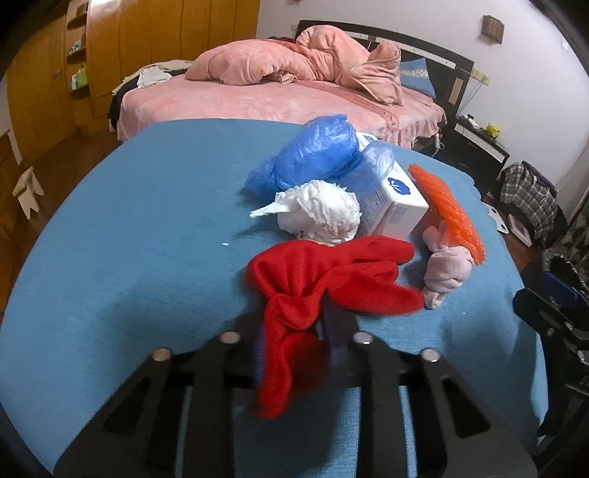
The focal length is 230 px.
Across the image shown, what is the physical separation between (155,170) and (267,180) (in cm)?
15.2

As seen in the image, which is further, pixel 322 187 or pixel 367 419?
pixel 322 187

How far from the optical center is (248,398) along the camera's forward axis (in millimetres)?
93

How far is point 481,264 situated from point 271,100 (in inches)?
24.89

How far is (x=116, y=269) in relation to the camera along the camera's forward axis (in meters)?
0.127

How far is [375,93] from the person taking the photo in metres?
0.759

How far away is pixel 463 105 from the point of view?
125.6cm

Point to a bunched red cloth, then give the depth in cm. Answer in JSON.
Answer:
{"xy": [324, 279], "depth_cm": 11.2}

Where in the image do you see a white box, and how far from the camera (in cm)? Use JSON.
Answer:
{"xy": [390, 199], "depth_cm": 12.2}

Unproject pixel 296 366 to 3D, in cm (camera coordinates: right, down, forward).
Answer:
(0.0, 5.5, 9.0)

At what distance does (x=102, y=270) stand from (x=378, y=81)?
1049 millimetres

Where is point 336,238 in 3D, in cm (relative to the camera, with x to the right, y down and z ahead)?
(2.5, -0.3, 14.0)

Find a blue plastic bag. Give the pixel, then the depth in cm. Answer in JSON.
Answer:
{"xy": [317, 154], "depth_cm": 13.8}

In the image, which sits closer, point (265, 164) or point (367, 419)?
point (367, 419)

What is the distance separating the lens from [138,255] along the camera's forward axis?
0.138 m

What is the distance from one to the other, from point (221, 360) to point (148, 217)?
0.153 metres

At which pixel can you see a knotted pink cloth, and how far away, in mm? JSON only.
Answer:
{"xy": [445, 272], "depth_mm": 126}

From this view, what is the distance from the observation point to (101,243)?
0.138 m

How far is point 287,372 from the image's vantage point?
0.085m

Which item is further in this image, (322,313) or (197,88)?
(197,88)

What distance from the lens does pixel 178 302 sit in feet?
0.399

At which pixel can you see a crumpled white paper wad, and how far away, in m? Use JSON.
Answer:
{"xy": [320, 211], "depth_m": 0.126}
